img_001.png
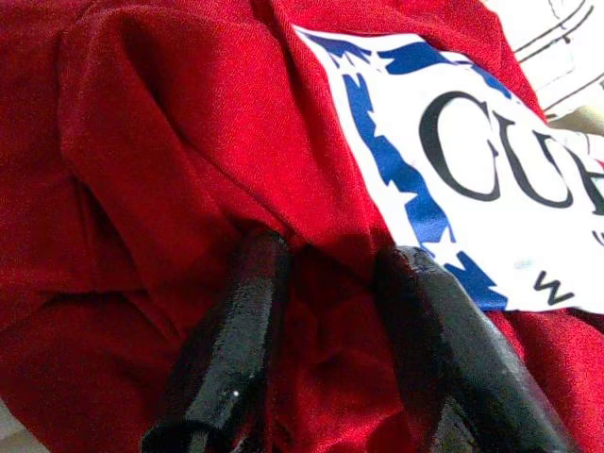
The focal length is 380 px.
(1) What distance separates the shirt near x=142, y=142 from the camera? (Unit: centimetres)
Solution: 9.1 centimeters
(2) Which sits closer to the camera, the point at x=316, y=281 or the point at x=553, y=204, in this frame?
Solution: the point at x=316, y=281
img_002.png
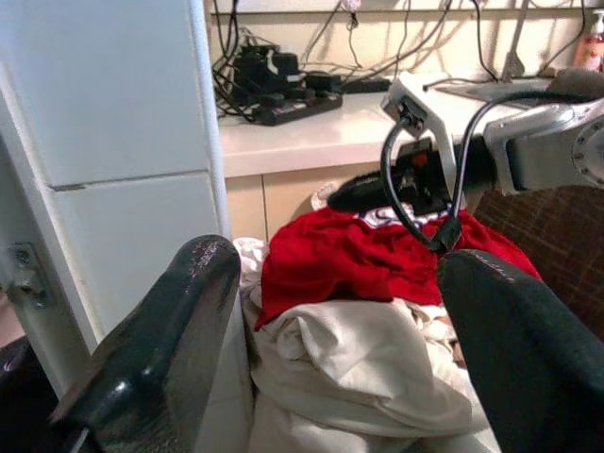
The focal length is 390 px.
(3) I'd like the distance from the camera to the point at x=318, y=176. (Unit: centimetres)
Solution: 64.6 centimeters
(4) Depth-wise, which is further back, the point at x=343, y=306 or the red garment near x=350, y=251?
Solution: the red garment near x=350, y=251
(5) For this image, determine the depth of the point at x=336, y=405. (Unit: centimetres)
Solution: 33.0 centimeters
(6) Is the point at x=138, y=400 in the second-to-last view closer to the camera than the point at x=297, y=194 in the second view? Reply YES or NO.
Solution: YES
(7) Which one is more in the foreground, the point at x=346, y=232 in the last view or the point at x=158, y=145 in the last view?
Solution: the point at x=158, y=145 in the last view
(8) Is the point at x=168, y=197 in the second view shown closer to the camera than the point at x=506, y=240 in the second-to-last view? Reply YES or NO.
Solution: NO
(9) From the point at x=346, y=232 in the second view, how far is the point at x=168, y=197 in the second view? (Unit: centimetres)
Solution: 23.4 centimeters
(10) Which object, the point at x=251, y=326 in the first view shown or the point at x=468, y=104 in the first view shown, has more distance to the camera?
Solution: the point at x=468, y=104 in the first view shown
